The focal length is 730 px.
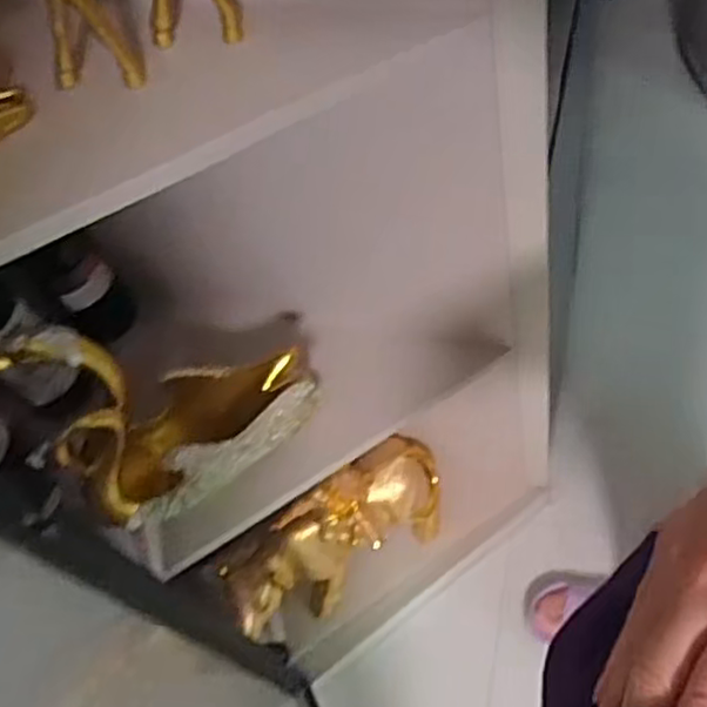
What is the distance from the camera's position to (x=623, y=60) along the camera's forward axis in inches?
75.18

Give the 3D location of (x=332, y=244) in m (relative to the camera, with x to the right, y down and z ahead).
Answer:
(-0.019, -0.131, 0.834)

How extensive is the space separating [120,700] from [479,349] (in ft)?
2.391

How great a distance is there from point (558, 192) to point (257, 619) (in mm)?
1137

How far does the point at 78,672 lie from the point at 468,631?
0.652 metres

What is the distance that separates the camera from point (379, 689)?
4.586 ft

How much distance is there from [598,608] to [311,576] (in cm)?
75.4

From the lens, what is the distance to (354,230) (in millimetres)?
808

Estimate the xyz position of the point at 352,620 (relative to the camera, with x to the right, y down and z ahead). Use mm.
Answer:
(15, 388, 1265)

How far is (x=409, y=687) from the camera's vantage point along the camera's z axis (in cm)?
141.2

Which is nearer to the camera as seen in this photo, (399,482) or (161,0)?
(161,0)

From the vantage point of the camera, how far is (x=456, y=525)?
128.0cm

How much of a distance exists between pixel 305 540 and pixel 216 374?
0.394 m

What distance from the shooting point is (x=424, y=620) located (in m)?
1.460

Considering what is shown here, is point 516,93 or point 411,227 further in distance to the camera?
point 411,227

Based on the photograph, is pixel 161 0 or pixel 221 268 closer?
pixel 161 0

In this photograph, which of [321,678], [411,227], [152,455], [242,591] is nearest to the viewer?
[411,227]

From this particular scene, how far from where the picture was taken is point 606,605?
0.462 m

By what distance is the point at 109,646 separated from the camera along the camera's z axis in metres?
1.196

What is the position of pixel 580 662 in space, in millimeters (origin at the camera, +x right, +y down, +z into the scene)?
(137, 172, 463)

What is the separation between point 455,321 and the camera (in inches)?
34.50

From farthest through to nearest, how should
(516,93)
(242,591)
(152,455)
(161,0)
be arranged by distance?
(242,591)
(152,455)
(516,93)
(161,0)

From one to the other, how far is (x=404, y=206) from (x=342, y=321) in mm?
207
